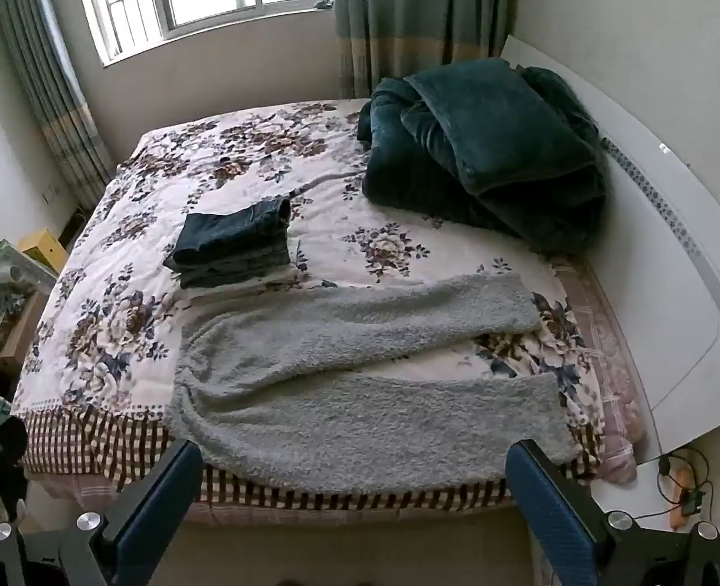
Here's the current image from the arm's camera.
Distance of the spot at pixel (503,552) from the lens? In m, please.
0.923m

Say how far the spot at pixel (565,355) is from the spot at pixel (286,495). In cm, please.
76.4cm

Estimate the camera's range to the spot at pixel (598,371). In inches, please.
32.0in

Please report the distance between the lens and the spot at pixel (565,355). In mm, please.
841mm

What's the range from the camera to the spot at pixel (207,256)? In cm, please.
90.4cm

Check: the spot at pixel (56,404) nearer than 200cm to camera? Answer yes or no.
Yes

